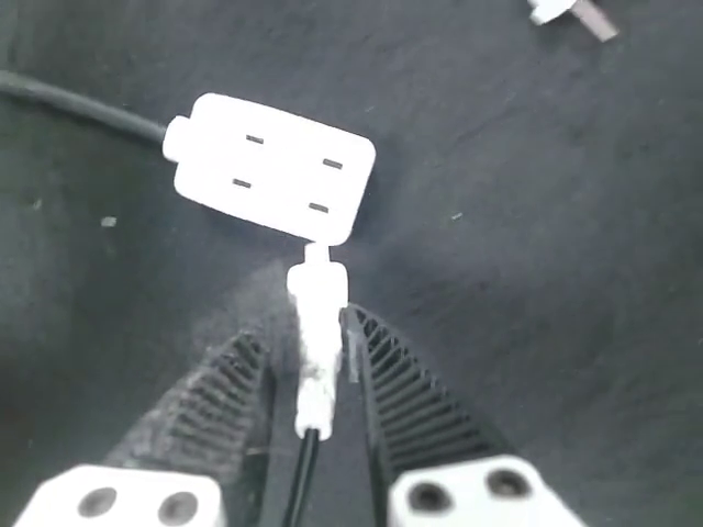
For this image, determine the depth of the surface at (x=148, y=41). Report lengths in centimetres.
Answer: 14.0
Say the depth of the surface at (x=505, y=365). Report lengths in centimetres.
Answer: 16.0
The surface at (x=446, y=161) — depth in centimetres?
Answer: 14.6
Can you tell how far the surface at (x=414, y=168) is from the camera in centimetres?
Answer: 14.7
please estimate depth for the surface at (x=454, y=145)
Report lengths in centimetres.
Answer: 14.5
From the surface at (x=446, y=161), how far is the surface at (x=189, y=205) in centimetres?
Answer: 7.8
